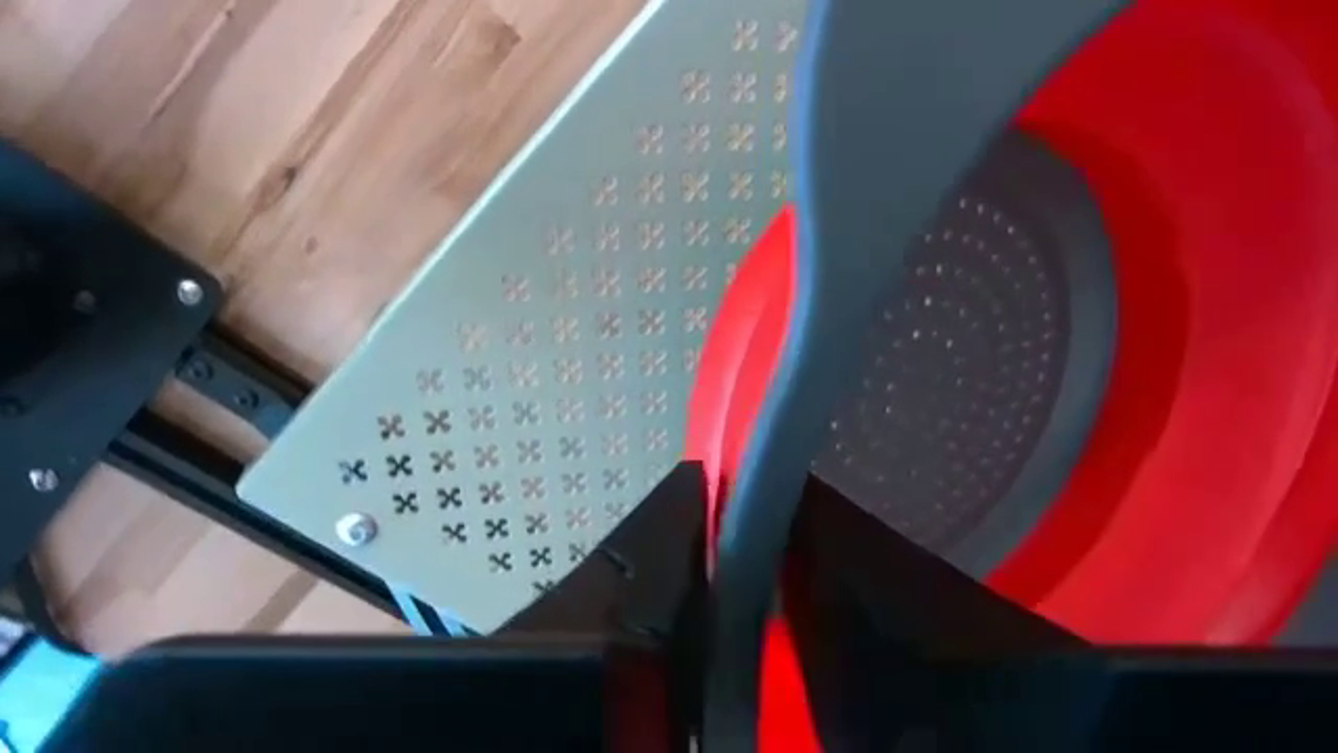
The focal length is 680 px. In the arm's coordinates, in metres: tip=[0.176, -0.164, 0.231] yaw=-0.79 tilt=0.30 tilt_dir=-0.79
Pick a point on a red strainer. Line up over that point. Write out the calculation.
Red strainer: at (1088, 356)
Spot straight below the gripper: (626, 358)
Offset right in the picture ~ 0.112 m
Offset up in the picture ~ 0.003 m
Picture right, in the arm's axes = (cos(yaw), sin(yaw)) = (cos(-0.79), sin(-0.79)) = (0.704, -0.710)
Picture up, in the arm's axes = (-sin(yaw), cos(yaw)) = (0.710, 0.704)
Move = offset right * picture right + offset up * picture up = 0.112 * (0.704, -0.710) + 0.003 * (0.710, 0.704) = (0.081, -0.077) m
Goal = tip + move = (0.176, -0.164) + (0.081, -0.077) = (0.257, -0.241) m
Length of the move = sqrt(0.081**2 + (-0.077)**2) = 0.112 m
Already lined up (within 0.02 m)? 0.112 >= 0.02, so no
